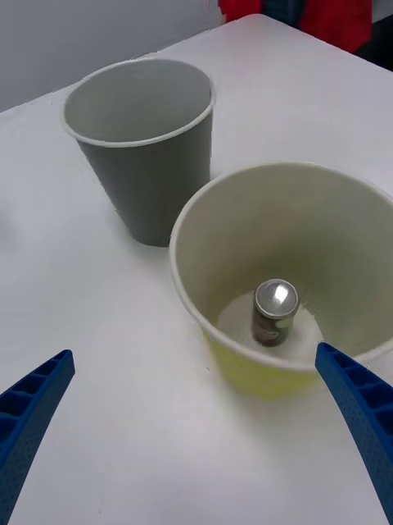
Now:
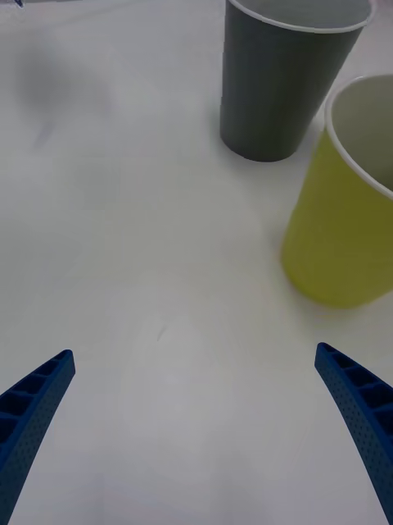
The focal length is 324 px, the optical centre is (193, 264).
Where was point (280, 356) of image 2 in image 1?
[234, 480]
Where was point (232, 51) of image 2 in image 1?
[94, 168]
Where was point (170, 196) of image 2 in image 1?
[87, 321]
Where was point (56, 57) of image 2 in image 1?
out of view
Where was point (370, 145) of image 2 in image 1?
[255, 228]
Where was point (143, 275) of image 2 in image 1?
[72, 429]
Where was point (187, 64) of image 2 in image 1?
[83, 159]
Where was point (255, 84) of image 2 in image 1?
[129, 192]
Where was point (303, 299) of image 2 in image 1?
[246, 399]
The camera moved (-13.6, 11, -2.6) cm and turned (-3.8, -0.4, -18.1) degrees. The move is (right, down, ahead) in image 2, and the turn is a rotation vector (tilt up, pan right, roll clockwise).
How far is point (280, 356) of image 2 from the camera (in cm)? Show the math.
Same point in image 1: (234, 480)
Lens distortion: small
Corrected for the turn = (234, 480) rotated by (3.8, 0.4, 18.1) degrees = (171, 453)
Disparity in x = 171 − 280 = -109 px
Pixels from centre = 171 − 193 = -22 px
Depth = (focal length × move right − pixels from centre × move ahead) ÷ disparity = (324 × (-13.6) − (-22) × (-2.6)) ÷ (-109) = (-4406.4 − 57.2) ÷ (-109) = -4463.6 ÷ (-109) = 41.0 cm
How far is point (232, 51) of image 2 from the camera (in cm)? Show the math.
Same point in image 1: (94, 168)
Lens distortion: too large to triangulate
Depth by eye ≈ 45.3 cm
